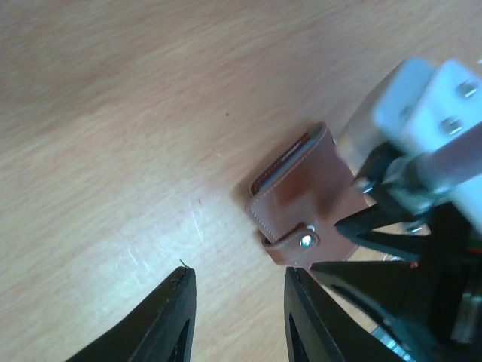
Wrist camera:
Question: how far forward must the claw go to be level with the brown card holder at pixel (303, 192)
Answer: about 0.106 metres

Question: How far laterally do the gripper fingers have to travel to be aligned with the brown card holder at pixel (303, 192)?
Answer: 0.042 metres right

